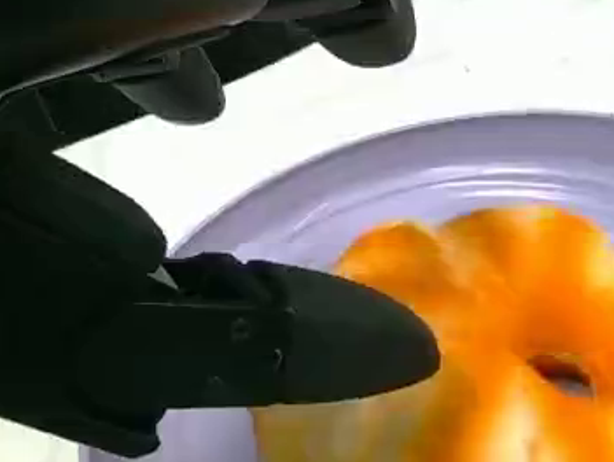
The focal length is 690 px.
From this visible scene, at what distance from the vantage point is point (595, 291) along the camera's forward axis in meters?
0.17

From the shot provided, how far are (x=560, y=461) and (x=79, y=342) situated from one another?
3.47 inches

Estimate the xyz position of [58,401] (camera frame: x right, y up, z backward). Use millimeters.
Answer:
(-34, -23, -95)

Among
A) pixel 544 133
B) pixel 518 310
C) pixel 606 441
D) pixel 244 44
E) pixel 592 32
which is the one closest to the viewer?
pixel 606 441

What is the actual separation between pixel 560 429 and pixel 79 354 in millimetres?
88

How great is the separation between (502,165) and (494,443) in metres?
0.15

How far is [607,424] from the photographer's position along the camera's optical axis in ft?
0.44

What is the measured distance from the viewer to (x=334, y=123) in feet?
1.21

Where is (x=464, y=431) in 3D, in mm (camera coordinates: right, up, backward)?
(29, -37, -131)

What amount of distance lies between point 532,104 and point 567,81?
0.03 metres

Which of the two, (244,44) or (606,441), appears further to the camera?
(244,44)

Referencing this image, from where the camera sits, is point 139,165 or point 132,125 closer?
point 139,165

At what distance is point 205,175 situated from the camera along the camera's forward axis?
0.36 meters

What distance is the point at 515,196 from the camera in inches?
9.97

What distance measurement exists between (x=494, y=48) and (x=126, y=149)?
0.23 metres

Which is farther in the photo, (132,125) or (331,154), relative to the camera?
(132,125)

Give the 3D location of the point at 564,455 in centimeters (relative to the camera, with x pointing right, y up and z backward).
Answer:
(4.7, -4.1, -12.9)

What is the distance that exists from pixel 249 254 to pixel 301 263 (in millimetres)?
20

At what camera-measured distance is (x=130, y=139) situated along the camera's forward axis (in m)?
0.44

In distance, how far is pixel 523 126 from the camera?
0.26m

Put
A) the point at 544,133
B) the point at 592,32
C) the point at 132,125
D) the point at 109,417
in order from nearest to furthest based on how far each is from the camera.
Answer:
the point at 109,417 < the point at 544,133 < the point at 592,32 < the point at 132,125

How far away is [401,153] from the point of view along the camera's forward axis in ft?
0.91

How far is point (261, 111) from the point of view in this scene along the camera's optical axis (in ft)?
1.35
